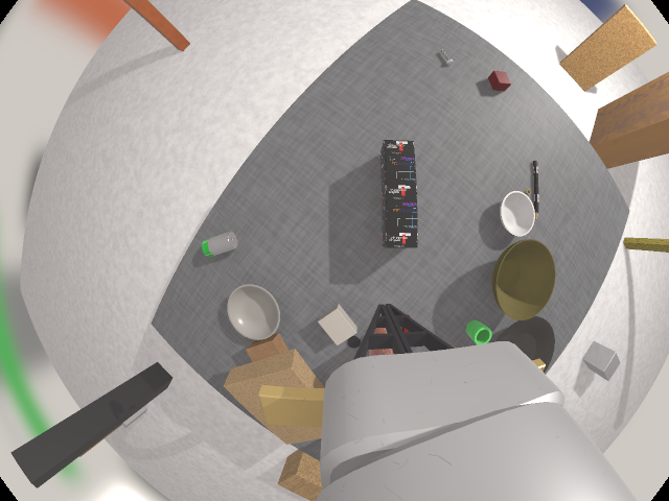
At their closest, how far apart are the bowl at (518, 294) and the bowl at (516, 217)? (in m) Around 0.016 m.
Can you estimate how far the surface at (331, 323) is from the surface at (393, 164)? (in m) Around 0.264 m.
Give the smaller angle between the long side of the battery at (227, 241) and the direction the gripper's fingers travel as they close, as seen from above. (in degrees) Around 15 deg.
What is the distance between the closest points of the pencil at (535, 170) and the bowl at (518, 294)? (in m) Around 0.071 m.
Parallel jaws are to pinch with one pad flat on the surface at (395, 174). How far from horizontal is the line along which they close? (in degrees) Around 90 deg.
